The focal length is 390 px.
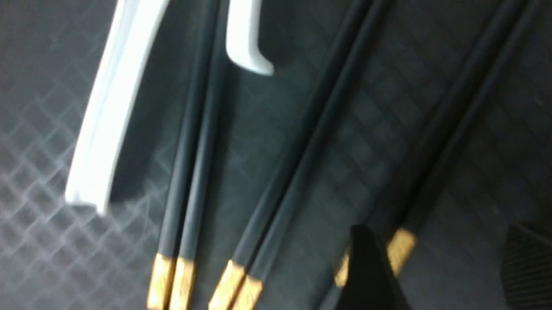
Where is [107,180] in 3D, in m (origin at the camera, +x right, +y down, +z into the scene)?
(-0.062, 0.008, 0.144)

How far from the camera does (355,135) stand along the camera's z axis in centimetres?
14.3

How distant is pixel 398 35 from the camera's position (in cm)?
13.7

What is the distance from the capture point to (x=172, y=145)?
14.8 cm

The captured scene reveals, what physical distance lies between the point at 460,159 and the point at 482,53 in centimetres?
3.7

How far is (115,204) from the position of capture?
0.501 feet

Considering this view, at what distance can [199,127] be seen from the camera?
0.481 feet

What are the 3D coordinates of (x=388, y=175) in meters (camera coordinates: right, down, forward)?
(0.042, 0.006, 0.144)

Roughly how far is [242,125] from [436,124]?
0.070m

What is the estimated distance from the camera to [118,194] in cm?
15.2

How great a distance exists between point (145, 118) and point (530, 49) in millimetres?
138

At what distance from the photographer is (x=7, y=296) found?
0.162 m

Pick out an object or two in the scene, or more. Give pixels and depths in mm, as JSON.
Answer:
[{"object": "chopsticks", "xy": [459, 121], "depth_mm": 139}]

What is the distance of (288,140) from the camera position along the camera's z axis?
0.474 ft

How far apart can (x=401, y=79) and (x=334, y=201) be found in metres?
0.051
